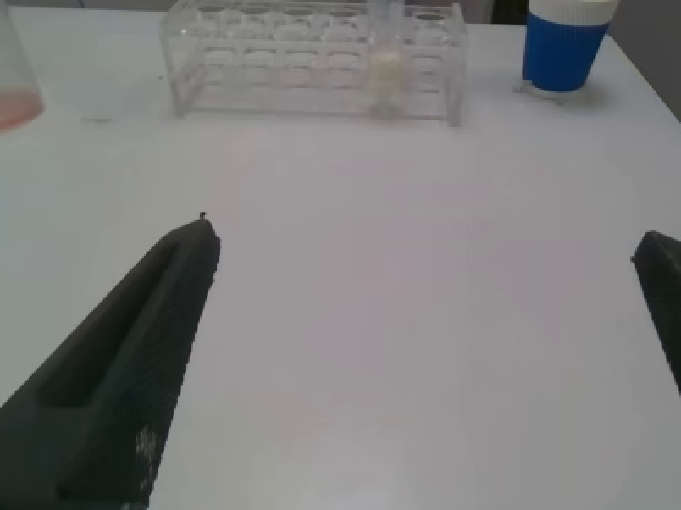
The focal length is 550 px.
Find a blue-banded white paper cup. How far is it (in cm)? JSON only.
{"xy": [571, 16], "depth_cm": 44.6}
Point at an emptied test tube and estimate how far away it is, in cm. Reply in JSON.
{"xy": [390, 78], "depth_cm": 44.4}
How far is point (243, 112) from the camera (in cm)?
46.5
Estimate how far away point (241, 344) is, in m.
0.284
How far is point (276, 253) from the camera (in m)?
0.337
